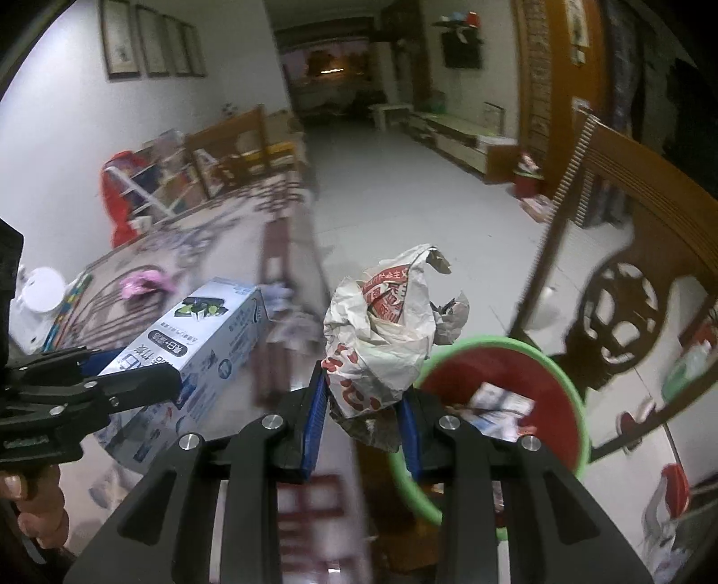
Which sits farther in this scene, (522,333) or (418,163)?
(418,163)

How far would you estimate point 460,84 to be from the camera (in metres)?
2.226

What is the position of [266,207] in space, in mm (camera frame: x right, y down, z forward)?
(-192, -197, 527)

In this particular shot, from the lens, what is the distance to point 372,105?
3762 mm

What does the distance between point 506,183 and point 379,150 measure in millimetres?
1639

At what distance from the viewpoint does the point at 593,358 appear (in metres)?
0.331

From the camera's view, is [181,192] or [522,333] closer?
[522,333]

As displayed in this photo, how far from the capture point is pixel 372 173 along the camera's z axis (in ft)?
8.109

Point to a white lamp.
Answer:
(41, 288)

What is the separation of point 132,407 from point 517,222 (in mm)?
2053

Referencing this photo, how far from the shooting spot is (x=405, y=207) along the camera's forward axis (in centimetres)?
192.3

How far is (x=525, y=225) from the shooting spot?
160.2 cm

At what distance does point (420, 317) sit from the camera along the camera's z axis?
0.096 metres

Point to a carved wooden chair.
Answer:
(628,288)

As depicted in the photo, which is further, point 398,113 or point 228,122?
point 398,113

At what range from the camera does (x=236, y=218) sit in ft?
1.716

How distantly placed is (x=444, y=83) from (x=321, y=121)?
2.815 m

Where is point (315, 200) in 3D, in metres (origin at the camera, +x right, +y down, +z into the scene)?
(-0.374, -0.872, 2.214)

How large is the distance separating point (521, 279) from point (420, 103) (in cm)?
340.7
